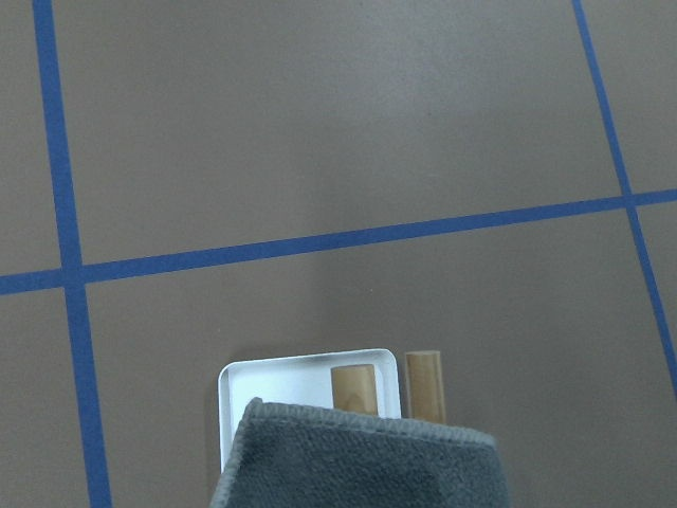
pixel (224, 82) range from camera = 30.9 centimetres
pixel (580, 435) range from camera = 34.2 centimetres
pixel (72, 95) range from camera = 28.0 centimetres
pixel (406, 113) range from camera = 34.4 centimetres
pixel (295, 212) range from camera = 30.8 centimetres
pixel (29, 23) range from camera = 28.0 centimetres
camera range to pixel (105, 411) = 25.9 centimetres
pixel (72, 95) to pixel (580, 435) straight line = 39.1 centimetres
